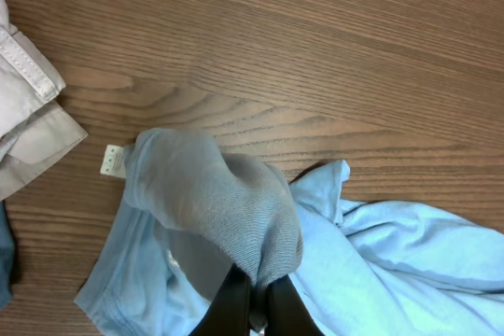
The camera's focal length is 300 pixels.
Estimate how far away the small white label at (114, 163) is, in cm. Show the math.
True size: about 2.6 cm
Edge pixels: (112, 176), (118, 147)
Size in the image = sqrt((118 - 112)^2 + (176 - 147)^2) = 30 px
Depth = focal length * true size / size in the image = 300 * 2.6 / 30 = 26.0 cm
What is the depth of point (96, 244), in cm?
26.4
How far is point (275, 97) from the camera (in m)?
0.297
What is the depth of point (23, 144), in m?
0.221
